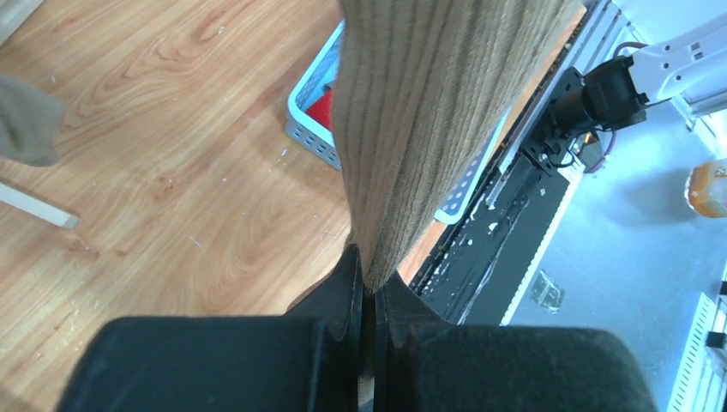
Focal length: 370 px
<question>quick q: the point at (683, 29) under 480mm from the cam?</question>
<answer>Nope.</answer>
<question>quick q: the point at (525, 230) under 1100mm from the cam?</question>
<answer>Yep.</answer>
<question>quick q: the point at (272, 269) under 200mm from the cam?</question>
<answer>Nope.</answer>
